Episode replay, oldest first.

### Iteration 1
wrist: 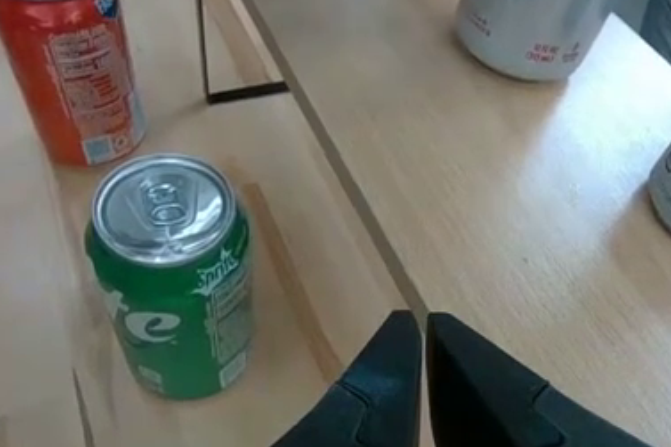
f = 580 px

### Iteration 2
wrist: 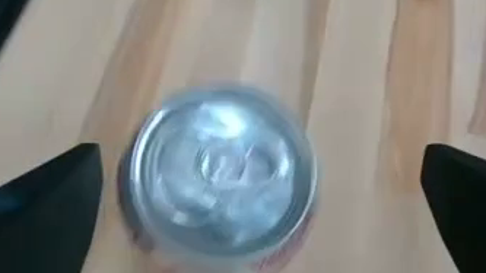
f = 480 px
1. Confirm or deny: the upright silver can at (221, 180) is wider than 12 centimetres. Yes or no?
no
